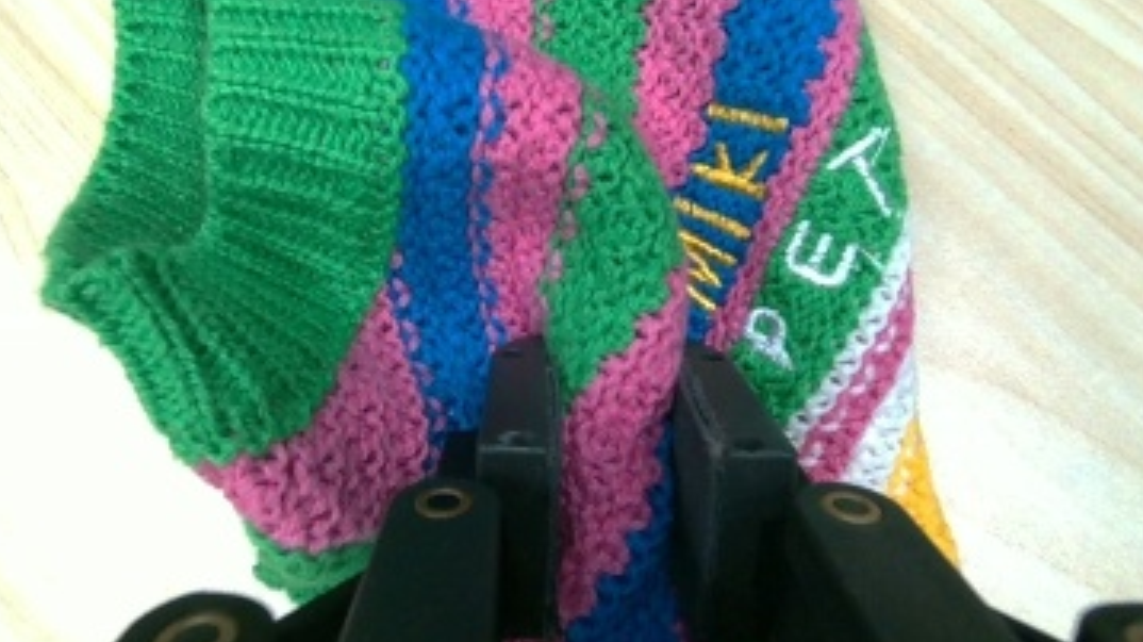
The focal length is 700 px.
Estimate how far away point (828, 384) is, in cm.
9.3
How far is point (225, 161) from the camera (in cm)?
9.3
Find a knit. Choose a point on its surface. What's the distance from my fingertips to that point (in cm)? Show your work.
Where the fingertips would meet: pixel (590, 382), depth ≈ 11.2 cm
Knit: pixel (611, 356), depth ≈ 8.8 cm
Ahead = object depth - fingertip depth = 8.8 - 11.2 = -2.4 cm
Right of the fingertips ≈ 0.1 cm
Down from the fingertips ≈ -0.5 cm
Distance = sqrt(ahead^2 + right^2 + down^2) = sqrt((-2.4)^2 + 0.1^2 + (-0.5)^2) = 2.5 cm
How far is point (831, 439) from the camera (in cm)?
9.2
